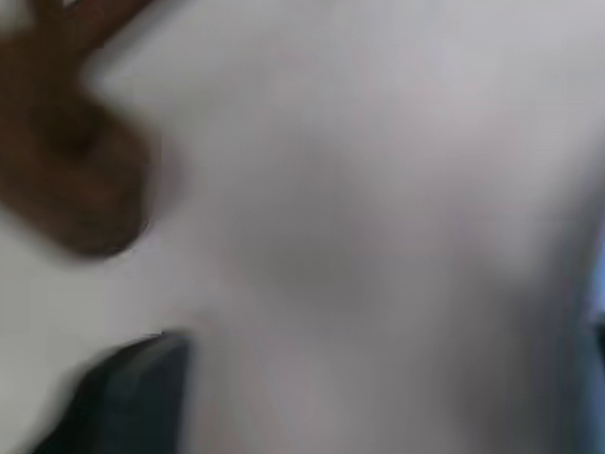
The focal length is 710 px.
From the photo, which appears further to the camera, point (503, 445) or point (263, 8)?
point (263, 8)

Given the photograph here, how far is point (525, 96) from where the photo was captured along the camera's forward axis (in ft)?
0.568

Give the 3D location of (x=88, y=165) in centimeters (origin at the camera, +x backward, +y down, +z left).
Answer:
(-12.8, -1.1, 3.8)

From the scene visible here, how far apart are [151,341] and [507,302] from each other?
0.076m

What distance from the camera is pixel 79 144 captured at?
13.0 cm

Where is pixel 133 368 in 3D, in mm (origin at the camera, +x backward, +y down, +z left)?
(-82, 17, 20)

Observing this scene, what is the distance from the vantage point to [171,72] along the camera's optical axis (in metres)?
0.152

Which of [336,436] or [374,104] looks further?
[374,104]

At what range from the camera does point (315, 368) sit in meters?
0.126

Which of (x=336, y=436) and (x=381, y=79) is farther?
(x=381, y=79)

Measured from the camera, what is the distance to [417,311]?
0.448 ft

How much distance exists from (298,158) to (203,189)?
0.022m

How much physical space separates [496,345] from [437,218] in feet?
0.097

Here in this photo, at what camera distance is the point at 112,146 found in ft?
0.432

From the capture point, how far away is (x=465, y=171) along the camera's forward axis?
15.7cm

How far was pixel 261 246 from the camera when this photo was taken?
0.448 ft

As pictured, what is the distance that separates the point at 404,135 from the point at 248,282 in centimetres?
5.2

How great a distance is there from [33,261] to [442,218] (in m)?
0.081

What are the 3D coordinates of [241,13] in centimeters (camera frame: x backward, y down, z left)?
(-16.6, -4.8, 1.4)

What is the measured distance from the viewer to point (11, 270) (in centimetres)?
12.3

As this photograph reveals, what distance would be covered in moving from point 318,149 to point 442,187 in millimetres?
28
